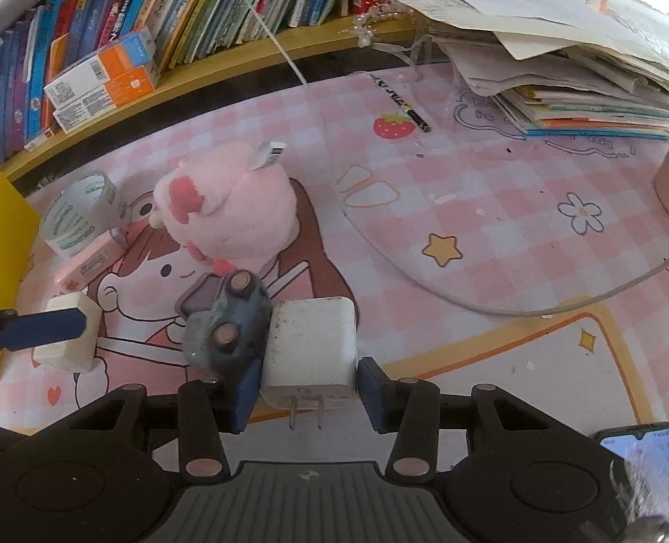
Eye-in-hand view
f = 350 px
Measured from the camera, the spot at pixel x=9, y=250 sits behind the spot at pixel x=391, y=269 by 3.5 cm.
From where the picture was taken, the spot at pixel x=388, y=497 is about 4.9 cm away.
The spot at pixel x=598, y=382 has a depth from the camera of 15.5 cm.
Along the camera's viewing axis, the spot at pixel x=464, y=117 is 29.5 cm out.
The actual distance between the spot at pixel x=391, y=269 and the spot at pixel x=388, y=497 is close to 17.3 cm.
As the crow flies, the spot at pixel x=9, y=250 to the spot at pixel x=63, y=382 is 18.5 cm.
